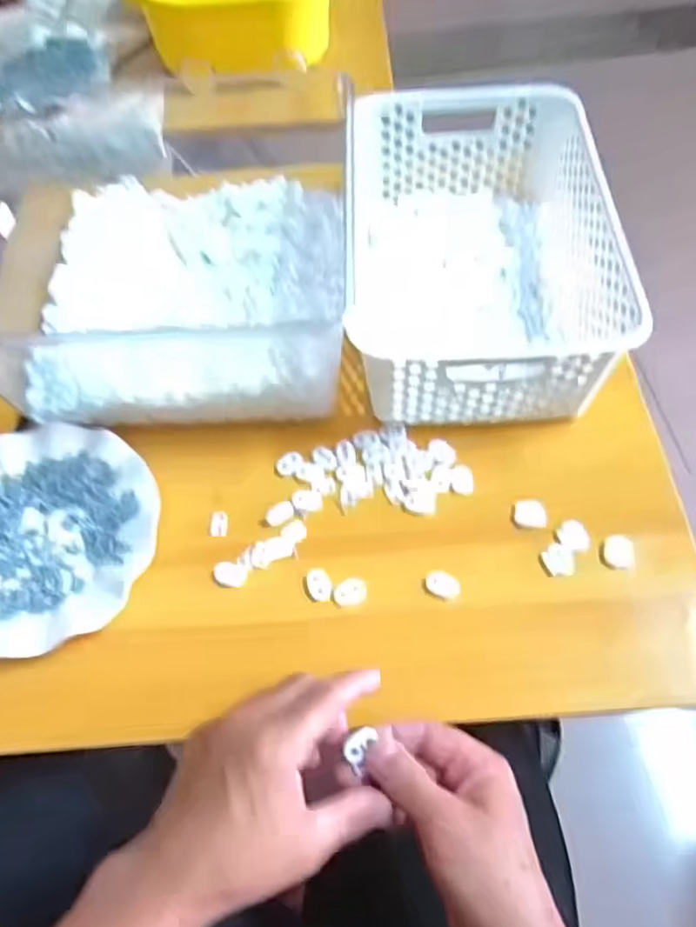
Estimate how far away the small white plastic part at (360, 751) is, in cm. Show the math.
Opposite edges: (373, 727), (354, 774)
Real size ~ 3.0 cm
Size in the image = sqrt((373 - 354)**2 + (774 - 727)**2) = 51 px
Focal length ~ 640 px
Depth = focal length * real size / size in the image = 640 * 3.0 / 51 = 37.6 cm
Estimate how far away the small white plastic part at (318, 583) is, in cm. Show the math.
Opposite edges: (318, 568), (318, 602)
Real size ~ 2.5 cm
Size in the image = 602 - 568 = 34 px
Depth = focal length * real size / size in the image = 640 * 2.5 / 34 = 47.1 cm
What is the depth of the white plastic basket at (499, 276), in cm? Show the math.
Opposite edges: (497, 85), (497, 424)
Real size ~ 29.5 cm
Size in the image = 424 - 85 = 339 px
Depth = focal length * real size / size in the image = 640 * 29.5 / 339 = 55.7 cm
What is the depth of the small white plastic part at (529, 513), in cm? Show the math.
Opposite edges: (511, 515), (547, 515)
Real size ~ 2.7 cm
Size in the image = 547 - 511 = 36 px
Depth = focal length * real size / size in the image = 640 * 2.7 / 36 = 48.0 cm
